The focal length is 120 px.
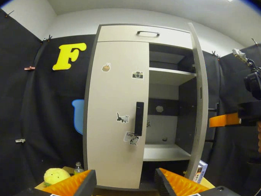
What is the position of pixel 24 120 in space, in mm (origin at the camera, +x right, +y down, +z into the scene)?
(-916, 181, 747)

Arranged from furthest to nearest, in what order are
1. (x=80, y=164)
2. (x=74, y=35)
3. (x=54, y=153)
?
(x=74, y=35) → (x=54, y=153) → (x=80, y=164)

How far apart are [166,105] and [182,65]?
0.325m

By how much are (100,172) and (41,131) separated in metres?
0.738

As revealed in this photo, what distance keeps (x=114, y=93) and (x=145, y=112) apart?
154 mm

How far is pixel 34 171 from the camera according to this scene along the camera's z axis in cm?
69.3

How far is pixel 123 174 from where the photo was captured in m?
0.452

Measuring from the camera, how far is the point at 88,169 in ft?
1.482

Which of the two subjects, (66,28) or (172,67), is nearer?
(172,67)

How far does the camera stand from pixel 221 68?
0.964 m

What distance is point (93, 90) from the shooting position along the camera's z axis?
50.3 cm

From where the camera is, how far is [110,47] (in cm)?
54.3

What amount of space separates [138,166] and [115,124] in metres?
0.240

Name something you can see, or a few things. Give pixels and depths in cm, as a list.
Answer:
- yellow plush toy (54,175): 48.7 cm
- shelves (166,152): 58.3 cm
- small bottle (78,168): 55.9 cm
- black vertical handle (139,118): 45.0 cm
- pale shoe cabinet (144,33): 56.0 cm

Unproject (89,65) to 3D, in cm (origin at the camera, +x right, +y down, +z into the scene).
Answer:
(-18.4, -17.7, 52.7)

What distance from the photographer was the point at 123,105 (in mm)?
491

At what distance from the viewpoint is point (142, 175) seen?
580 mm

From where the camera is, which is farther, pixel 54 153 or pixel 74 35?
pixel 74 35
